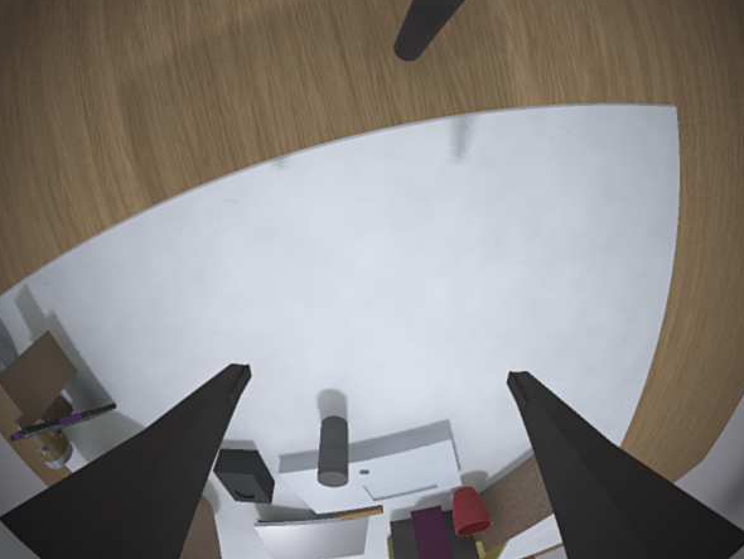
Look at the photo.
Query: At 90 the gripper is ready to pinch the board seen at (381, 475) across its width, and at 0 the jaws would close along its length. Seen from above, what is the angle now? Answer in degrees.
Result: 17 deg
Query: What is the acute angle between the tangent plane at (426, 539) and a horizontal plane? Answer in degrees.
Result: 78 deg
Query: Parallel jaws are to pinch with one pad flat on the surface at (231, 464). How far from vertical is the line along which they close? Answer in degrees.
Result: 90 deg
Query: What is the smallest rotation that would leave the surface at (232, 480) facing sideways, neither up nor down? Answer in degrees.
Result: 90 deg
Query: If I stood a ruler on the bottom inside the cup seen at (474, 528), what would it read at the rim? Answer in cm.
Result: 5.1 centimetres
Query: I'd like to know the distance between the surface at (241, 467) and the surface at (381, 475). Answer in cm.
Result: 14.5 centimetres
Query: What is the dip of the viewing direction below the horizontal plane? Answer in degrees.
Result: 66 deg
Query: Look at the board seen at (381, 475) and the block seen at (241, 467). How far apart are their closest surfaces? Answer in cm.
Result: 2.0 centimetres
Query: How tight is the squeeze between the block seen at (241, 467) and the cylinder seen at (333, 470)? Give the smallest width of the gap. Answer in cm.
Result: 8.5 centimetres
